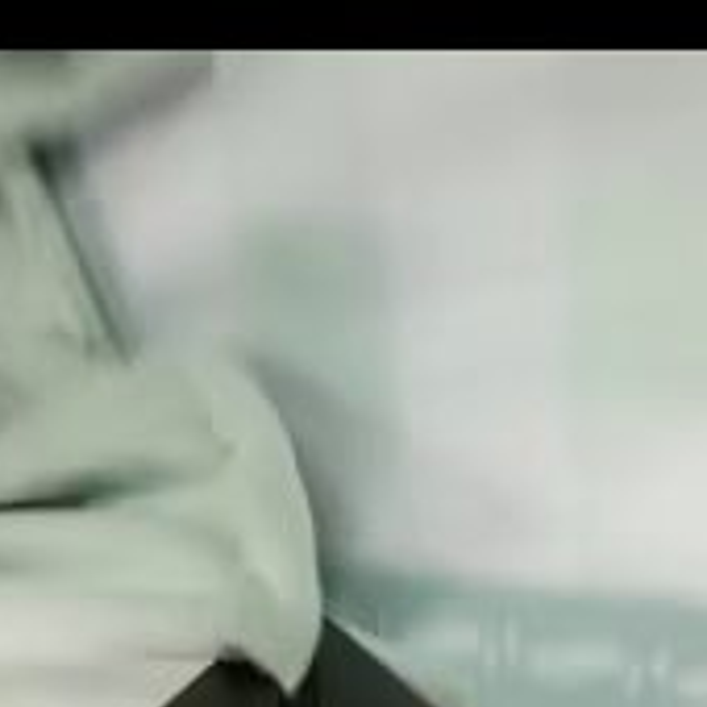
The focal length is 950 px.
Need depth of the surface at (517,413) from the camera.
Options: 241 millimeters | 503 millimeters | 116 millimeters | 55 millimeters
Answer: 241 millimeters
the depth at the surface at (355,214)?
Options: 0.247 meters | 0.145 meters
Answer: 0.247 meters
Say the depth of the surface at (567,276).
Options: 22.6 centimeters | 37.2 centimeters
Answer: 22.6 centimeters
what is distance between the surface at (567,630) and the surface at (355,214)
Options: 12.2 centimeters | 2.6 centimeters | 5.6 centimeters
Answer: 12.2 centimeters
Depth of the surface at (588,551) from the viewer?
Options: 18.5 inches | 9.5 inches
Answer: 9.5 inches
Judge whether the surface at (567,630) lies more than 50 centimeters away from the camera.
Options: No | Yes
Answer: No
